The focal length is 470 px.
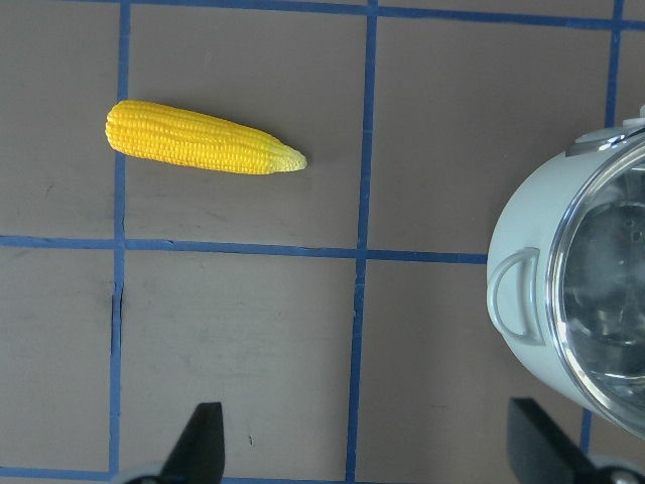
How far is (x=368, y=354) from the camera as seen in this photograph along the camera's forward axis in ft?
1.533

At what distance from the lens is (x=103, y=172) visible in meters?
0.456

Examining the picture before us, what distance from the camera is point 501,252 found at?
40.7 centimetres

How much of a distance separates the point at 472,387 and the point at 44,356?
42.9 centimetres

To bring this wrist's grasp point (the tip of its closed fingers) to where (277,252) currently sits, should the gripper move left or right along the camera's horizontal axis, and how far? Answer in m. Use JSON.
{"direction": "left", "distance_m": 0.061}

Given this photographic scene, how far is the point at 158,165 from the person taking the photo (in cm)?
45.8

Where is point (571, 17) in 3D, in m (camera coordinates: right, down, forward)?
(0.241, -0.220, 0.456)

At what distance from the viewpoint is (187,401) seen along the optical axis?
0.467 metres

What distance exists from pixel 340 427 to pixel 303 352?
0.277 ft

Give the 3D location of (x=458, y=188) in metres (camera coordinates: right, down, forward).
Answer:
(0.130, -0.053, 0.461)

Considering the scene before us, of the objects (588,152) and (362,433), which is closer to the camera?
(588,152)

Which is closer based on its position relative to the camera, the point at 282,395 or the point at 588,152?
the point at 588,152

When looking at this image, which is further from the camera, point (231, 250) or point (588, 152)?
point (231, 250)

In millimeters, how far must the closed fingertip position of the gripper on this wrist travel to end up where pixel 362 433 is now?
339

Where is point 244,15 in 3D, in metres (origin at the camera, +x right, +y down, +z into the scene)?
(-0.080, -0.219, 0.451)

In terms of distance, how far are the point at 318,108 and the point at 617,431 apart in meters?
0.447

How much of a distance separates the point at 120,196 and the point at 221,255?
0.114 metres

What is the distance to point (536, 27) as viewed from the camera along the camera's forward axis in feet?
1.494

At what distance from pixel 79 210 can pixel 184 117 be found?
14.7 cm

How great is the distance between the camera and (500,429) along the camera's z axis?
47.3cm

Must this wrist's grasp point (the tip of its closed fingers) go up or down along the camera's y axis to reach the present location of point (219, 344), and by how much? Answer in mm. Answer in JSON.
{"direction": "down", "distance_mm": 44}

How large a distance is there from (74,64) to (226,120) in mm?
156

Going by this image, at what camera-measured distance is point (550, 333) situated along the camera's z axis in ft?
1.092

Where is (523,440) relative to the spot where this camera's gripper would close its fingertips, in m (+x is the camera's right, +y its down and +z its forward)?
(0.045, -0.001, -0.027)

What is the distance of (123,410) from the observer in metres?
0.466
